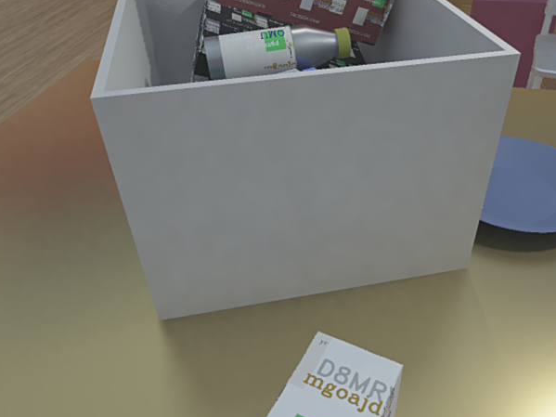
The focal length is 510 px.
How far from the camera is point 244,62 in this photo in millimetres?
507

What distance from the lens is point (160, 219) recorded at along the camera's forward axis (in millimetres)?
399

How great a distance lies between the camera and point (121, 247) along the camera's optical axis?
0.55 metres

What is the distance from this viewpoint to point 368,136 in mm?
382

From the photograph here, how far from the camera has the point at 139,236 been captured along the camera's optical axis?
0.41 m

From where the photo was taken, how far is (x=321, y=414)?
310mm

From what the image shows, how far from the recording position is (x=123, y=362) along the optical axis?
436mm

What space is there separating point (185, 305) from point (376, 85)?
0.25 meters

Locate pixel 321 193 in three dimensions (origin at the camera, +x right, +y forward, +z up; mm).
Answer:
(35, 409, 12)

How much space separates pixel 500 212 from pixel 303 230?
257mm

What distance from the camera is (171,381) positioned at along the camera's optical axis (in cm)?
41.9

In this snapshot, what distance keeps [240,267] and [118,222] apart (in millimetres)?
204

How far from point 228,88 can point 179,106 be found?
0.115 feet

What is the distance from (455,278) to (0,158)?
0.60 m

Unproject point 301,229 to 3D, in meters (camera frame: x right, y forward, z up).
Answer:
(0.020, 0.429, -0.018)

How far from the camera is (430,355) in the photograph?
42.1 cm

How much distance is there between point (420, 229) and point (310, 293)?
11.9 centimetres

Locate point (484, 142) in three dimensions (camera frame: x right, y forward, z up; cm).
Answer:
(16.8, 40.3, 5.4)
